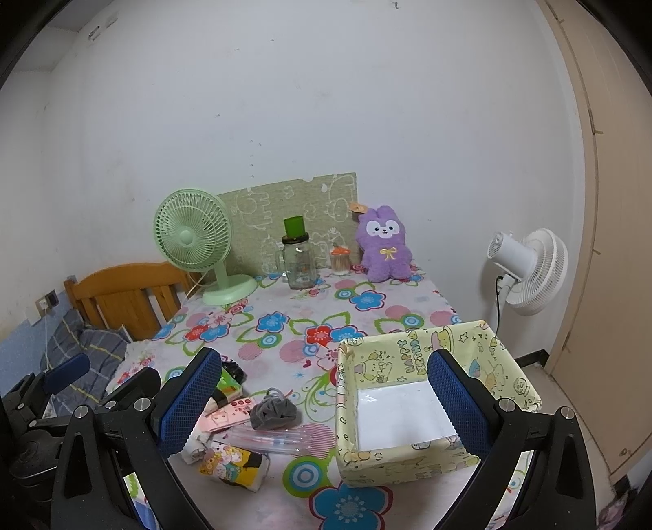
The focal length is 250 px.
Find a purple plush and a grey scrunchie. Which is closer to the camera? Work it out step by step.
Purple plush: at (381, 232), depth ≈ 64.1 cm
Grey scrunchie: at (277, 411), depth ≈ 26.6 cm
Comparison: 26.6 < 64.1
Answer: grey scrunchie
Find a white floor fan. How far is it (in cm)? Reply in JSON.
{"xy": [535, 263], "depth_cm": 54.9}
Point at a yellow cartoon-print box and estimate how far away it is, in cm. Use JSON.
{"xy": [377, 361], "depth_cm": 29.5}
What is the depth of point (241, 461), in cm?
21.8
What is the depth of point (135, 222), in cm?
72.4
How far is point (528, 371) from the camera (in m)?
0.978
